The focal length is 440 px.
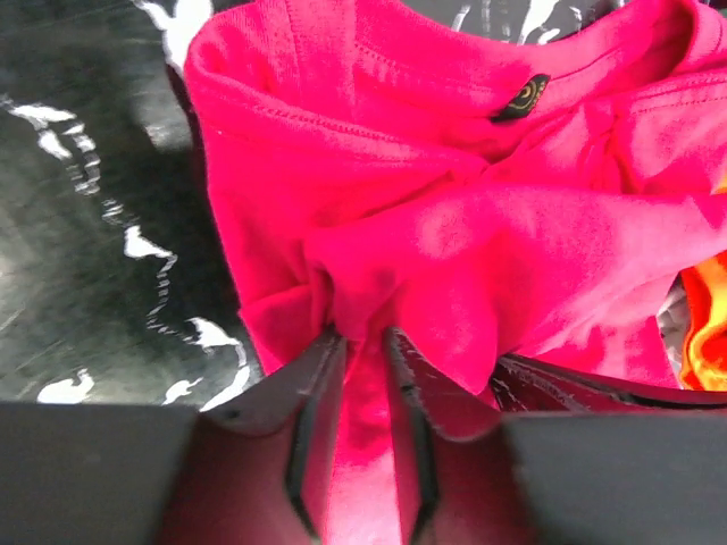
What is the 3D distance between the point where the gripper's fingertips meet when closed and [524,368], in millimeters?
64

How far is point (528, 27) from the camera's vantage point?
0.499 ft

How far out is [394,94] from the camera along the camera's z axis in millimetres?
135

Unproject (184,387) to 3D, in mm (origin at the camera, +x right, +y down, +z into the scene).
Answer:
(-55, 34, 133)

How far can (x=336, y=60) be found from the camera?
0.120m

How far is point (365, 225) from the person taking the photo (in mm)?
126

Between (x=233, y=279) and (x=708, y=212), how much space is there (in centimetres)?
18.3

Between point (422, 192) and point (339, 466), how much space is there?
9.3cm

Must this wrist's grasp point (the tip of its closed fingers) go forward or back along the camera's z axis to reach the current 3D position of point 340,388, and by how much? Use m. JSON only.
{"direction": "back", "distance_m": 0.019}

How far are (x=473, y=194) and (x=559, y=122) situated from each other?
6.0 centimetres

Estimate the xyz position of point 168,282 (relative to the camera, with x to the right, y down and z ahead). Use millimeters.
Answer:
(-53, 1, 120)

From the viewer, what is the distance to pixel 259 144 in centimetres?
11.5

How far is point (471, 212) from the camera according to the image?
0.137m

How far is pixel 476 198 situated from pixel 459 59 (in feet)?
0.145

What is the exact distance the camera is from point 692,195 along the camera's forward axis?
176 mm

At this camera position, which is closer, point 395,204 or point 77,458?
point 77,458

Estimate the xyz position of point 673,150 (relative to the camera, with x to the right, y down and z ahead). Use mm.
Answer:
(127, -52, 181)

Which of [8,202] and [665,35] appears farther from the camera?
[665,35]

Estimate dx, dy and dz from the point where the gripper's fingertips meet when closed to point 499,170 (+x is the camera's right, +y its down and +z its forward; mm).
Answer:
(49, -57, 6)

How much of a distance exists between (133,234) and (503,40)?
13.2cm

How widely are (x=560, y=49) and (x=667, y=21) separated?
57 millimetres

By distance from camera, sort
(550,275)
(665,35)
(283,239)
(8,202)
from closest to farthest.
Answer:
(8,202) < (283,239) < (550,275) < (665,35)

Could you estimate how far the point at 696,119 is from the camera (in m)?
0.180

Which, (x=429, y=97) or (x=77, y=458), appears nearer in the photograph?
(x=77, y=458)

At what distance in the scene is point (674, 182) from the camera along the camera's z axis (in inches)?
7.25

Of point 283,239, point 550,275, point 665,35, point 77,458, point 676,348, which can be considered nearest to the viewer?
point 77,458

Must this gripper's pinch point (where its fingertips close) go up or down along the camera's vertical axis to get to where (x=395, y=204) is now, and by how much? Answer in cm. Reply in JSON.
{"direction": "up", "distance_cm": 4.2}
